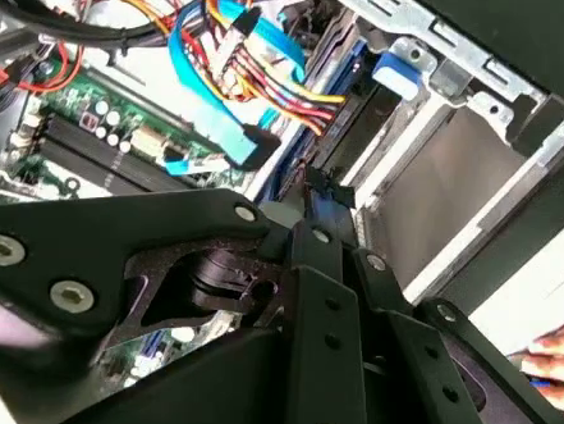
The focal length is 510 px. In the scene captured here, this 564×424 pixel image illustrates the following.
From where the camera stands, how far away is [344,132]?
198mm

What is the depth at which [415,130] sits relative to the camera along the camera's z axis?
0.637ft

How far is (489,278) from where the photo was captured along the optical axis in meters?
0.201

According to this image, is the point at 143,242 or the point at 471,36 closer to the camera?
the point at 143,242

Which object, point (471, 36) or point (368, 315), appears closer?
point (368, 315)

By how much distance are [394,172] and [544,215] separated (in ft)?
0.599

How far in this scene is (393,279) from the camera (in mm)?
125

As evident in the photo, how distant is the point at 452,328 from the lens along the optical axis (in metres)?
0.115

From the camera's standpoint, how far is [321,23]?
29.6 centimetres

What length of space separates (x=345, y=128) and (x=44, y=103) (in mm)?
243

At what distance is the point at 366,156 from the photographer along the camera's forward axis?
205 millimetres

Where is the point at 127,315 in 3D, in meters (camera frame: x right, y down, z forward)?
(-0.028, 0.019, 0.092)

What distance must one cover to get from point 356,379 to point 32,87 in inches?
11.93

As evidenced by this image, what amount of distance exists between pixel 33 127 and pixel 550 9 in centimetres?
30.5

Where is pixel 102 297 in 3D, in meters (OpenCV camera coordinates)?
(-0.026, 0.012, 0.073)

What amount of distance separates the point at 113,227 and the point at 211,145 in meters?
0.276

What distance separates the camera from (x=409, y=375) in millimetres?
87

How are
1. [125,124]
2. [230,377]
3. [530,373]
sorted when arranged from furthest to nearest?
1. [530,373]
2. [125,124]
3. [230,377]

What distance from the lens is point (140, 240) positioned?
89mm

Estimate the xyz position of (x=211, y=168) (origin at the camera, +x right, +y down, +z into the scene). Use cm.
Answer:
(-4.2, -2.6, 30.4)

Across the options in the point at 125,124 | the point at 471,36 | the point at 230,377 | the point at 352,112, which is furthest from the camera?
the point at 125,124

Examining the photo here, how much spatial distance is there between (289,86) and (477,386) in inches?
4.89
